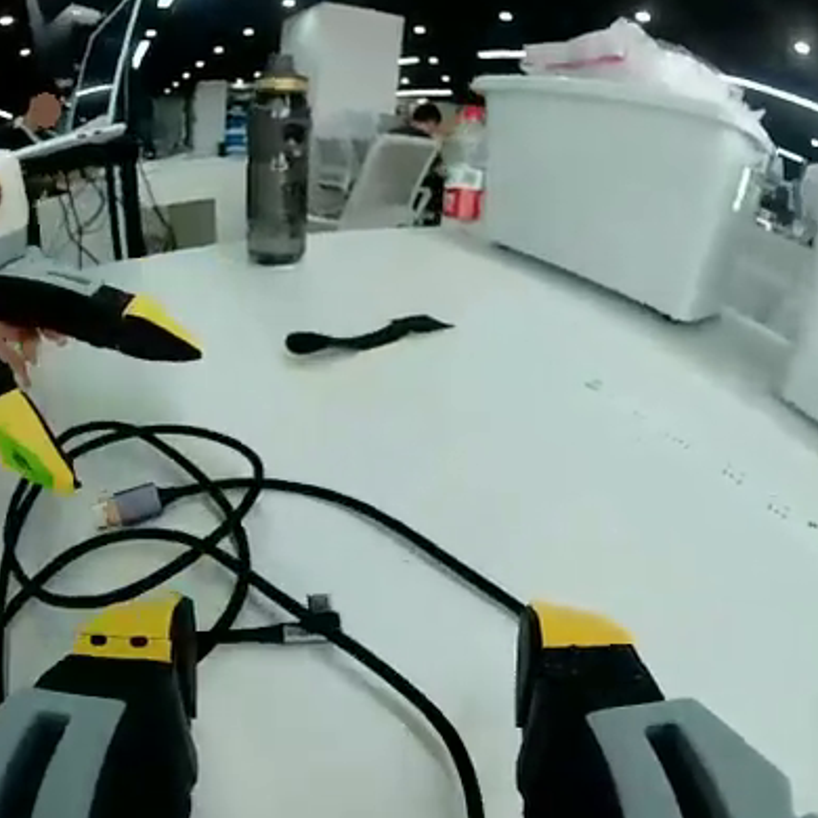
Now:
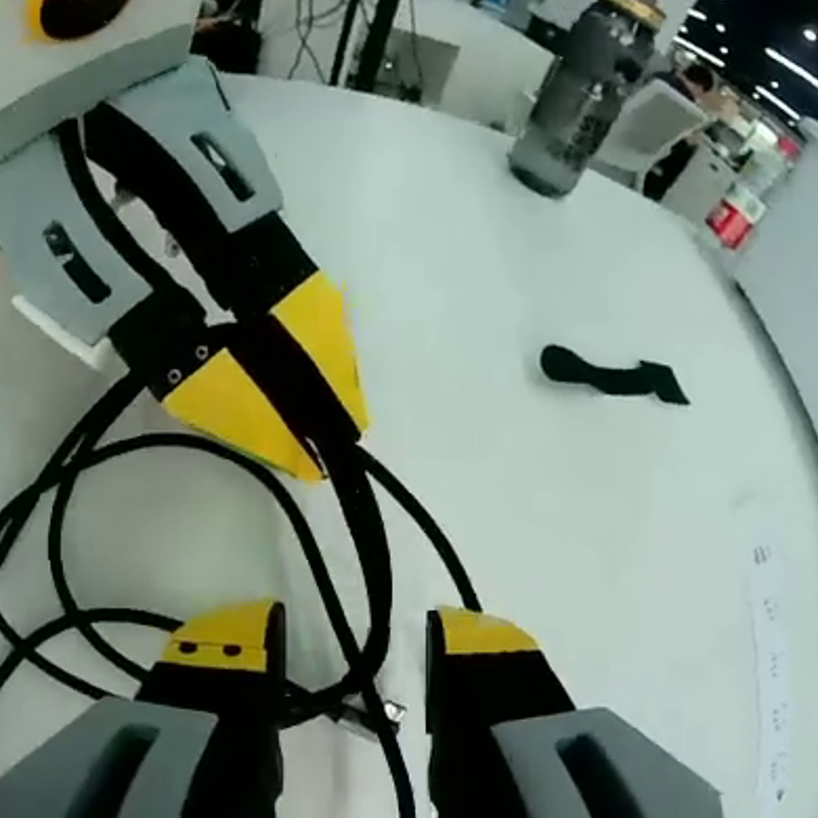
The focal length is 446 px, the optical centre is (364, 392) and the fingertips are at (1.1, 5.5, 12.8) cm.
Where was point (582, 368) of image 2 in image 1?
[330, 341]
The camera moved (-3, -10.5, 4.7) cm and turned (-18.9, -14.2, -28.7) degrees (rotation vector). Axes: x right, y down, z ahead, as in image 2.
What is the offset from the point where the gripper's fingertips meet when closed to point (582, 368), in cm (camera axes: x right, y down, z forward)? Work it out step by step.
Match in image 1: (330, 341)
Lens distortion: large, but it has little effect on this depth
Corrected for the turn = (330, 341) rotated by (18.9, 14.2, 28.7) degrees = (512, 201)
Disparity in y = 201 - 368 = -167 px
Pixels from centre = 201 - 392 = -191 px
Depth = (focal length * move down - pixels from centre * move ahead) / disparity = (446 * (-10.5) - (-191) * 4.7) / (-167) = (-4683 - (-897.7)) / (-167) = -3785.3 / (-167) = 22.7 cm
Right of the camera: about 12.1 cm
Down from the camera: about -1.4 cm
From the fingertips = (right, down, depth) - fingertips = (12.1, -1.4, 22.7) - (1.1, 5.5, 12.8) = (11.0, -6.9, 9.9) cm
Would the fingertips close on that exact spot? no
